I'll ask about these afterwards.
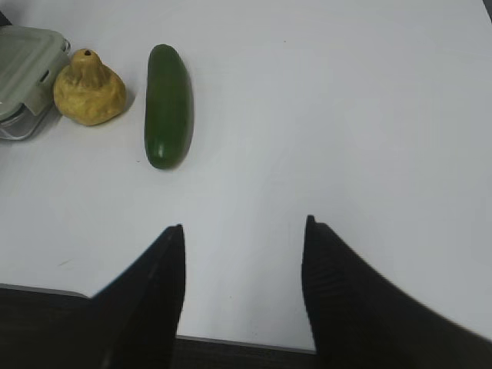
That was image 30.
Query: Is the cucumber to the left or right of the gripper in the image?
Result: left
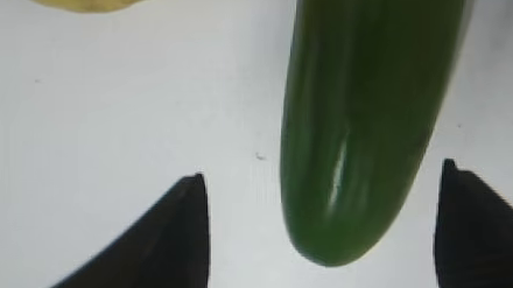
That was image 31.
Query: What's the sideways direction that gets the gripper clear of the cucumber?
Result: left
